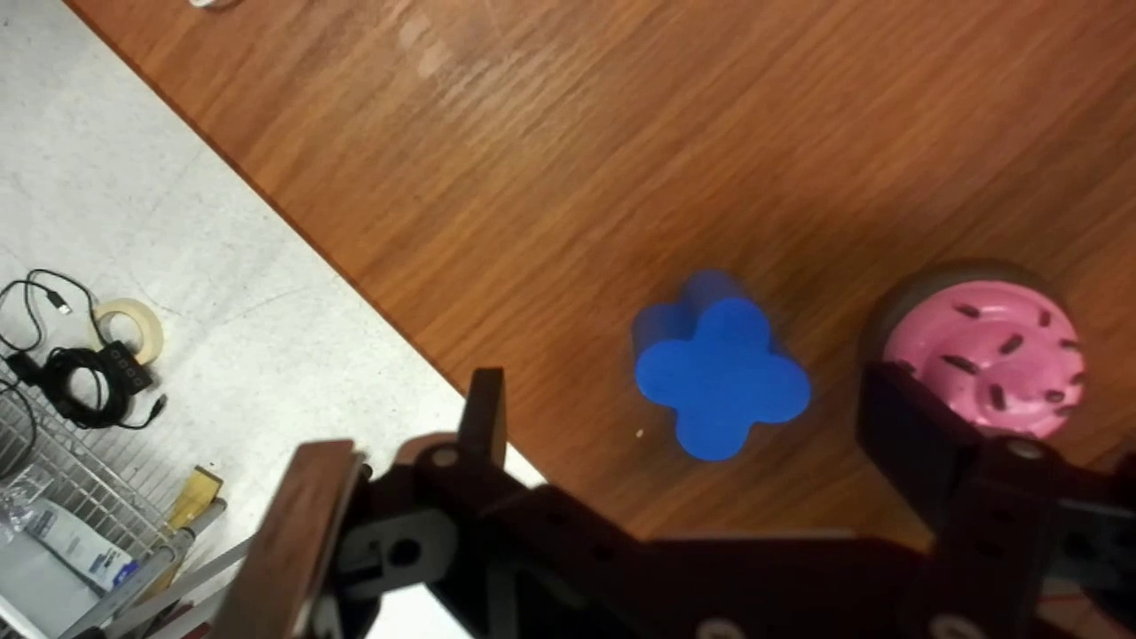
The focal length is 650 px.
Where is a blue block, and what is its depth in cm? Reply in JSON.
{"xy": [715, 369], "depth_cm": 15.9}
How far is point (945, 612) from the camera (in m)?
0.071
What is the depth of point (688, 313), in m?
0.172
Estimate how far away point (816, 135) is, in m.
0.181
